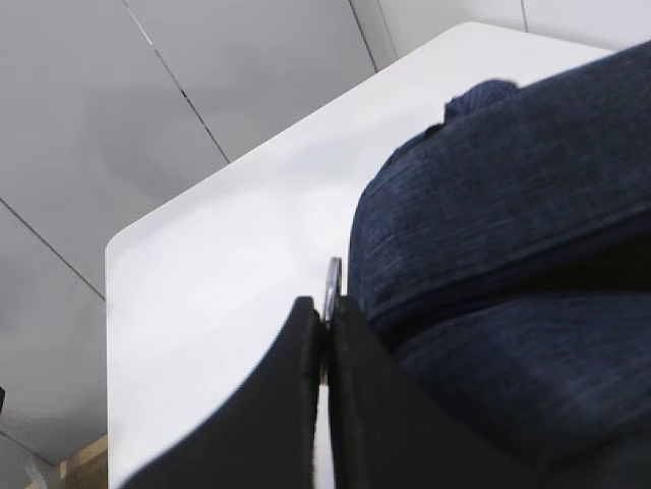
From the lens, the point at (412, 358) is about 13.0 centimetres away.
The bag fabric @ (529, 255) appears at a camera distance of 13.1 centimetres.
The Euclidean distance from the point at (304, 421) to the bag fabric @ (529, 255) measures 8.4 centimetres.
The point at (538, 175) sits 13.8 centimetres from the camera.
Between the point at (444, 169) and the point at (3, 358), the greater distance from the camera belongs to the point at (3, 358).
Looking at the point at (447, 451) and the point at (378, 154), what sits nearer the lens is the point at (447, 451).
